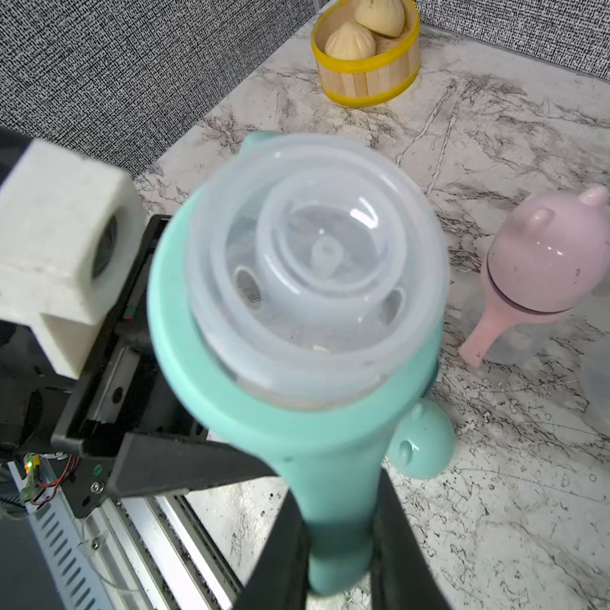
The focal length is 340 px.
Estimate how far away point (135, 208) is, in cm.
9.4
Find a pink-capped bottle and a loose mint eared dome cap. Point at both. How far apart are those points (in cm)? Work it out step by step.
Pink-capped bottle: at (553, 253), depth: about 19.8 cm
Loose mint eared dome cap: at (419, 444), depth: about 28.9 cm
Offset in the image plane: about 15.1 cm
Depth offset = 28.9 - 19.8 = 9.1 cm
Total distance = sqrt(offset in the image plane^2 + depth offset^2) = sqrt(15.1^2 + 9.1^2) = 17.6 cm
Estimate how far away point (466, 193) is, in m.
0.44
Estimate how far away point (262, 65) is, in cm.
63.7
